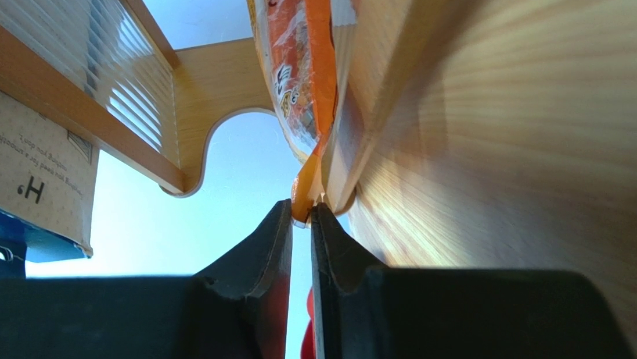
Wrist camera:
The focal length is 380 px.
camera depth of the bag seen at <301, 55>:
5.6 inches
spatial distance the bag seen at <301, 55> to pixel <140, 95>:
7.4 inches
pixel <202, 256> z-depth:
19.4 inches
